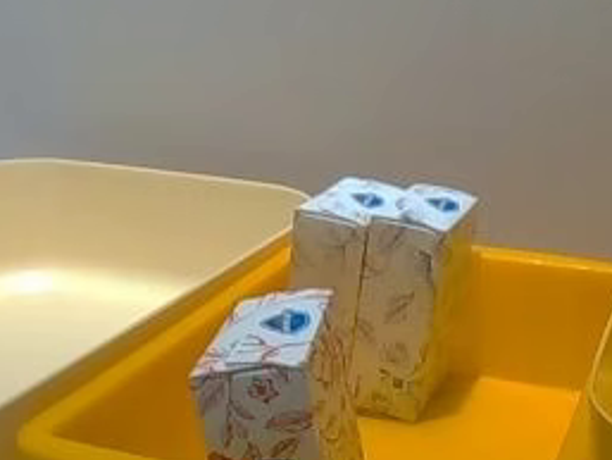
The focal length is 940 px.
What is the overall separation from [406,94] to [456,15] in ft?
0.173

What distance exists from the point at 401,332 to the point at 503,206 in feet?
0.445

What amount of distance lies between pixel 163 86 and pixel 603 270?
0.309 m

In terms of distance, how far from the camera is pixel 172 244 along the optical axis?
601 mm

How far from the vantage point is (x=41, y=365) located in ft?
1.718

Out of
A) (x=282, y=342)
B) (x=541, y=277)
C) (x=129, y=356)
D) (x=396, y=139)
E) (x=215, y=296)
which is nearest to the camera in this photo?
(x=282, y=342)

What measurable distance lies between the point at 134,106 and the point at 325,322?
35.6 centimetres

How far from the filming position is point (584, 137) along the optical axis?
49.1cm

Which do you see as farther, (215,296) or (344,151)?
(344,151)

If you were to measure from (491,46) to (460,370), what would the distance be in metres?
0.174

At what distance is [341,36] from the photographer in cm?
54.4

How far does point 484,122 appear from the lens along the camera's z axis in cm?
51.7

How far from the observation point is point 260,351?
28.5 centimetres

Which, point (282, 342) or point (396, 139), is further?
point (396, 139)

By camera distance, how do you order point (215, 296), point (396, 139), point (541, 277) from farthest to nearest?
point (396, 139) → point (541, 277) → point (215, 296)

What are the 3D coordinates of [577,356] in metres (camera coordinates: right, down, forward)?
(0.136, 0.063, 0.456)

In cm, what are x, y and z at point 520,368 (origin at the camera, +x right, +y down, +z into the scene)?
(11.0, 7.1, 47.1)

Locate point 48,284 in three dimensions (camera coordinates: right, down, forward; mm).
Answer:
(-163, 36, 627)

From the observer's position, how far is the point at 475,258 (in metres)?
0.466

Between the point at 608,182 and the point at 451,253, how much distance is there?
0.128m

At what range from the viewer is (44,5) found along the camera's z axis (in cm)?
64.1

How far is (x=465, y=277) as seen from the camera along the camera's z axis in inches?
18.06

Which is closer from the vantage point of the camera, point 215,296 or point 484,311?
point 215,296
